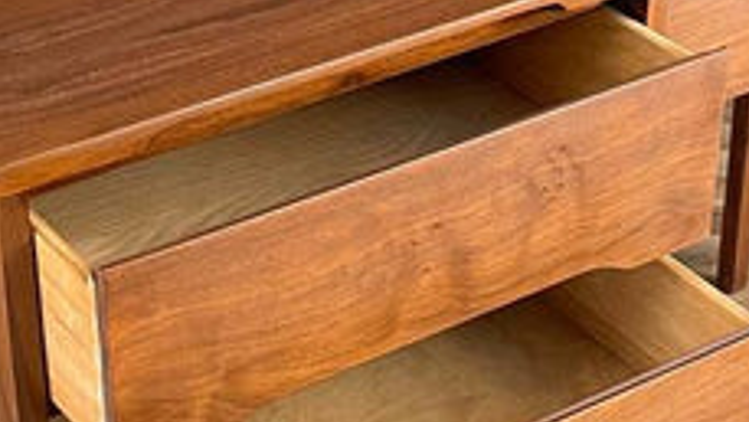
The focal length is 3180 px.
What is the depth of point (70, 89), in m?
1.782
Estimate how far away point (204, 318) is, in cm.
175.6
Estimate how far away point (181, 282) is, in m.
1.734
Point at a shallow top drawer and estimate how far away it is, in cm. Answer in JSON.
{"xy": [364, 224], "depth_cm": 179.2}
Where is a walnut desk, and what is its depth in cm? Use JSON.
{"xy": [387, 230], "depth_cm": 180.5}
